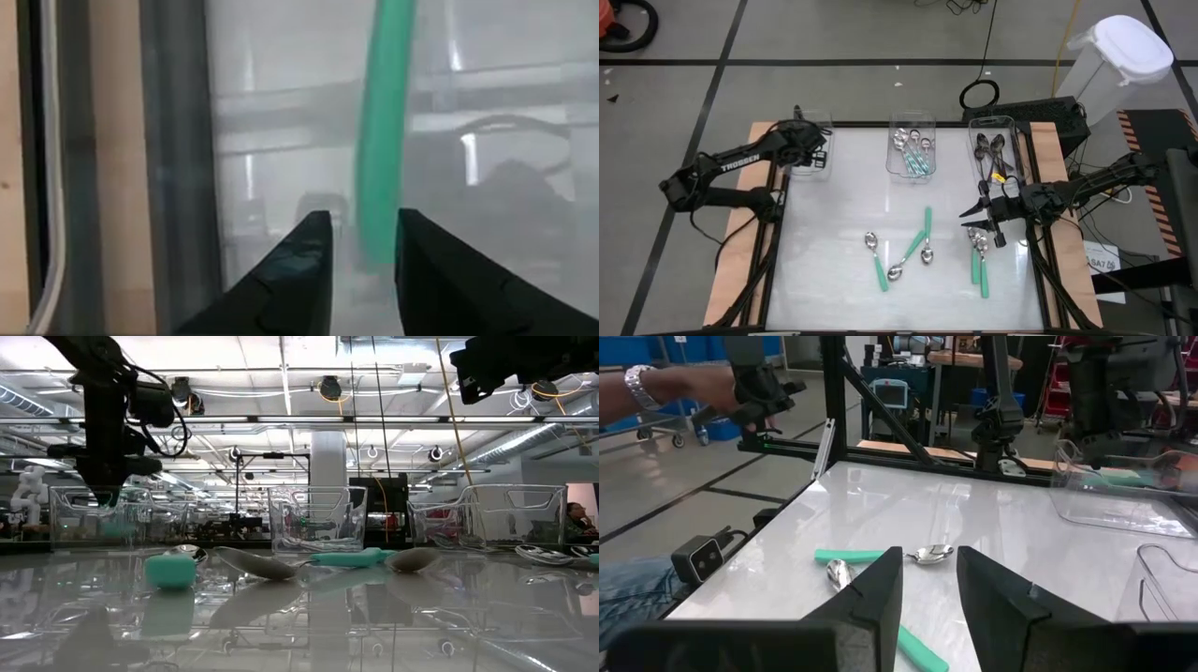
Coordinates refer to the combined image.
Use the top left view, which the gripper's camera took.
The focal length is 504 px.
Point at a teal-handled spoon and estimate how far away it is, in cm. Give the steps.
Position in the image: (386, 99)
Edges: (366, 66), (407, 70)
Apparent size = √((407 − 366)² + (70 − 66)²) = 41 px
Actual size ≈ 1.6 cm
Depth = focal length × actual size ÷ apparent size = 504 × 1.6 ÷ 41 = 19.7 cm
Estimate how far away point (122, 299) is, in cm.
20.3
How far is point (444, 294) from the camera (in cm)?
7.3
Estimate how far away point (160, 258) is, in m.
0.19
